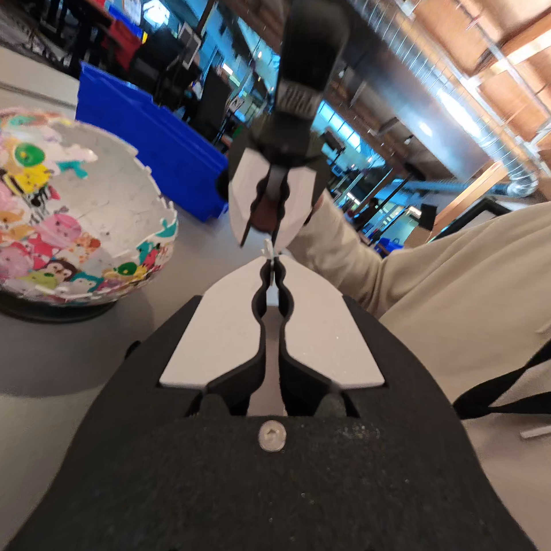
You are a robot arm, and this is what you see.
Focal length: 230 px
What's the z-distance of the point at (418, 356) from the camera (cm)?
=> 28.0 centimeters.
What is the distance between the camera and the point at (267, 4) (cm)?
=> 484.0 centimeters.
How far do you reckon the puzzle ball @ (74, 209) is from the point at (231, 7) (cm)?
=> 757.9 centimeters.
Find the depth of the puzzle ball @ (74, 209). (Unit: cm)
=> 12.2 centimeters.
